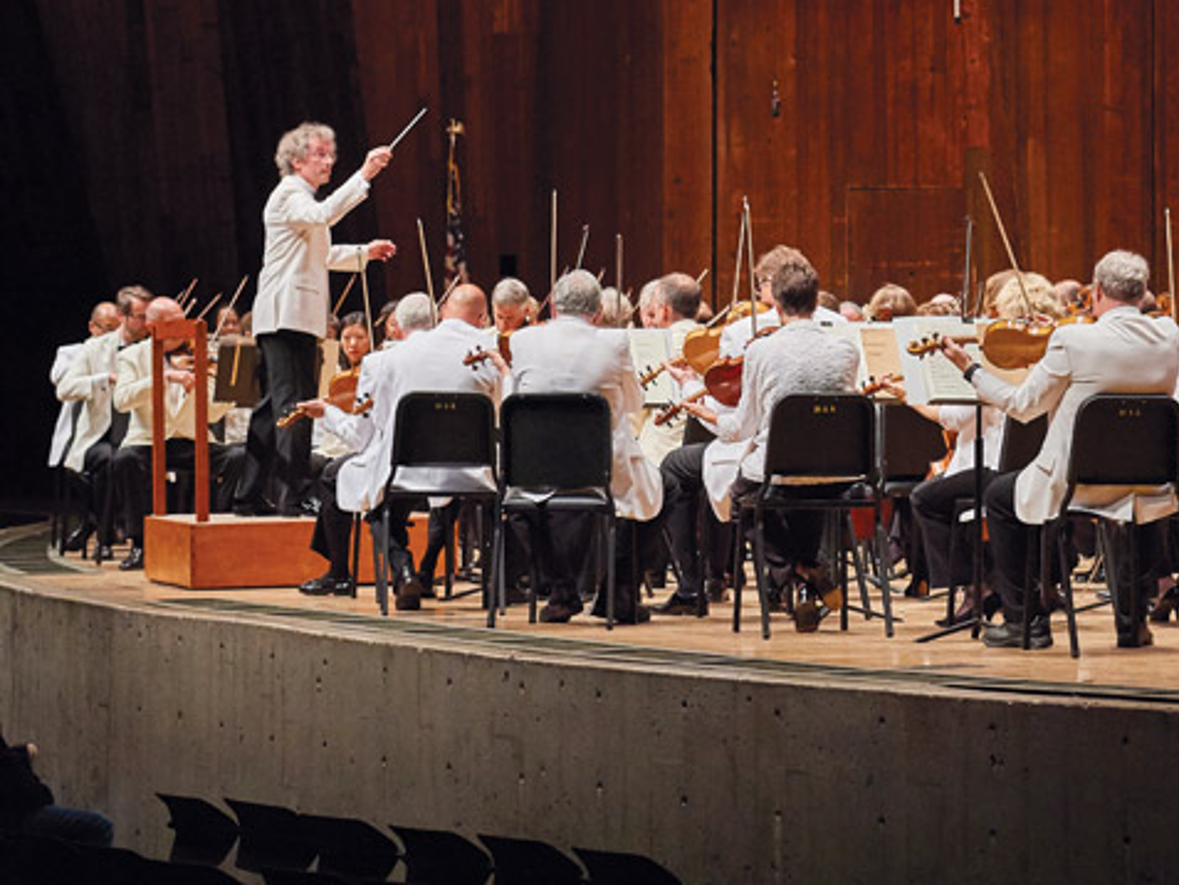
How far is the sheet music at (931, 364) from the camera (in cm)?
1629.6
